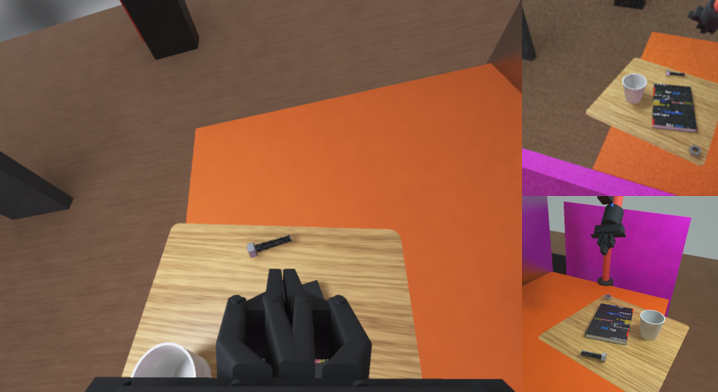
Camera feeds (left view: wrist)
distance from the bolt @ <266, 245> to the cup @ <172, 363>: 22.5 cm
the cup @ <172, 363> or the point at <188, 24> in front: The cup @ <172, 363>
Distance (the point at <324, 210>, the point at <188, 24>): 258.5 cm
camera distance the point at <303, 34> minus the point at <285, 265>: 182.2 cm
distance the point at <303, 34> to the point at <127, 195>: 197.3 cm
